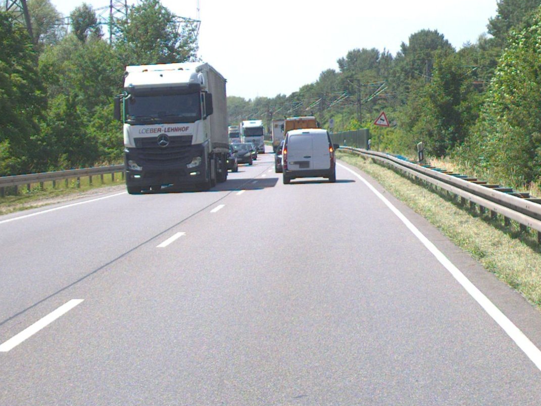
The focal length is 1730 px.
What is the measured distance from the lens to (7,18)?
3104 inches

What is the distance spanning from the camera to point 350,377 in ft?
36.0

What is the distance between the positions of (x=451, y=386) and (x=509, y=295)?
586cm

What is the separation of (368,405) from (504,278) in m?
8.63

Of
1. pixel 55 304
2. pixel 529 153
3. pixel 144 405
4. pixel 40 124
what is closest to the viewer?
pixel 144 405

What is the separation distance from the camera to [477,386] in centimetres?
1061

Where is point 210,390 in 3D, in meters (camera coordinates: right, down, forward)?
(-0.36, 1.11, 10.44)

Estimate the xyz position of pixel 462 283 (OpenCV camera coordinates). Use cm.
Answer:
(199, 82, 1783)

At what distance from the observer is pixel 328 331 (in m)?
13.6

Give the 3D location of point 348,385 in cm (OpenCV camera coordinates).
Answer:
(48, 110, 1061)

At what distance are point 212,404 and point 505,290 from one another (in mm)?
7528

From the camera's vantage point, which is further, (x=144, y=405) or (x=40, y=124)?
(x=40, y=124)

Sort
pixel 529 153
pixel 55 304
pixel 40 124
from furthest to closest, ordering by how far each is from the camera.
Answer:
pixel 40 124 → pixel 529 153 → pixel 55 304

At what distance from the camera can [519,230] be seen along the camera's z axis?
80.9 feet

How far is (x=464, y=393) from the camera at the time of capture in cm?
1040

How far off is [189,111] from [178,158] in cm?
145

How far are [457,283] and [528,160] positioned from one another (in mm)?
23464

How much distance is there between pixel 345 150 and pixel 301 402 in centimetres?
4557

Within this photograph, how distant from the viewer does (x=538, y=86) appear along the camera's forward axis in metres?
40.7

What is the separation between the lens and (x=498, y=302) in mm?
15721

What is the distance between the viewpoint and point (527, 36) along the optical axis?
42.8 meters

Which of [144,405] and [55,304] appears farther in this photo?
[55,304]
